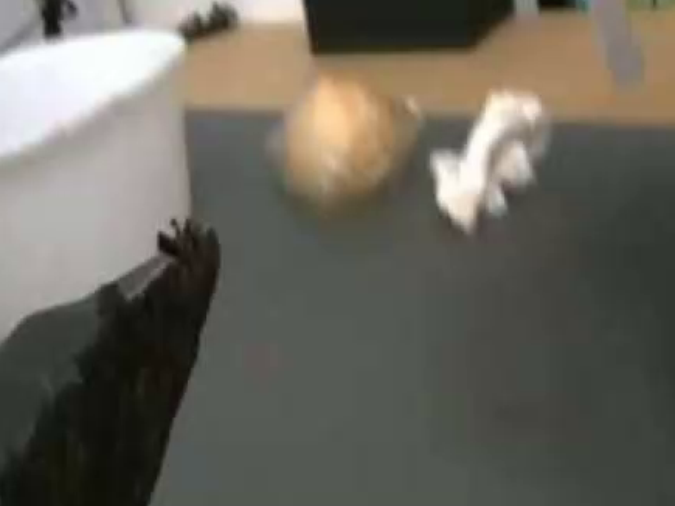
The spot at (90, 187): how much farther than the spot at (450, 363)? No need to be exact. Roughly 3 inches.
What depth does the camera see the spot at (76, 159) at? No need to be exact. Somewhere near 17 inches.
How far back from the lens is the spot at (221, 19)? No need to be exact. Approximately 41 inches.
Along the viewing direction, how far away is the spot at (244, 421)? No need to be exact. 15 inches.
